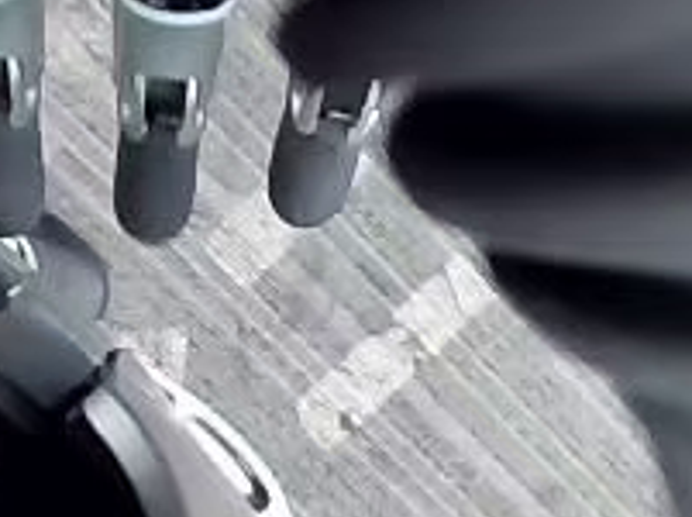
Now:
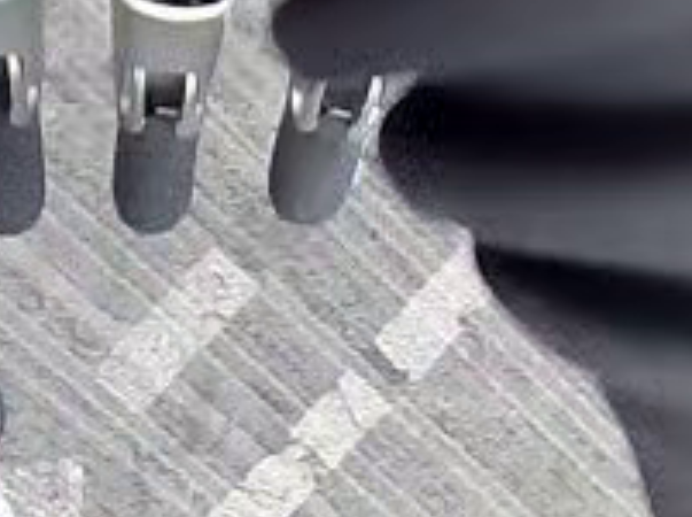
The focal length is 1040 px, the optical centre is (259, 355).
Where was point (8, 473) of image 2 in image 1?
[115, 339]
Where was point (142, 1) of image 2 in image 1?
on the gripper
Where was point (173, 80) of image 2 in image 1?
on the gripper
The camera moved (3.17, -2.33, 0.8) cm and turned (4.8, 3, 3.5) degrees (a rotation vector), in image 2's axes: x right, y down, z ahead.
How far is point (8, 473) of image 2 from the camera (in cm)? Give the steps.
Match in image 1: (115, 339)
Lens distortion: small
Without the rotation = (115, 339) rotated by (-4.8, -3, -3.5) degrees = (61, 437)
Parallax in x = 61 − 8 = 53 px
Pixels from centre = 61 − 259 = -198 px
Depth = (focal length × move right − pixels from centre × move ahead) / parallax = (1040 × 3.17 − (-198) × 0.8) / 53 = (3296.8 − (-158.4)) / 53 = 3455.2 / 53 = 65.2 cm
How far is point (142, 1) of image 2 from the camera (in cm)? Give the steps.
Match in image 1: it moves with the camera, so can't triangulate
Estimated depth ≈ 15.1 cm
